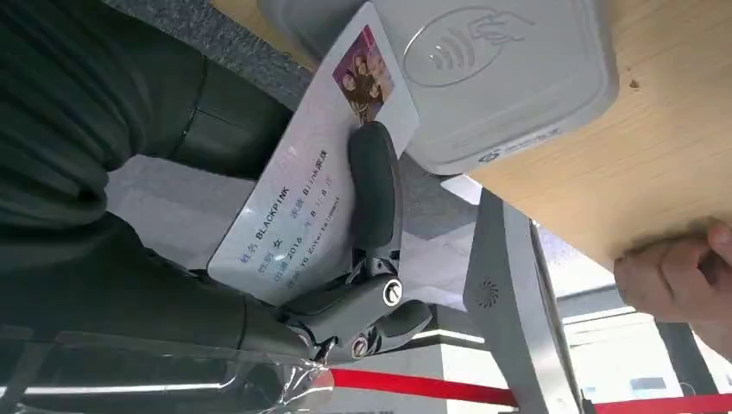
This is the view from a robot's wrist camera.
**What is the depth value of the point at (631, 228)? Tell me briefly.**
From where the picture was taken, the point at (631, 228) is about 25.6 cm away.

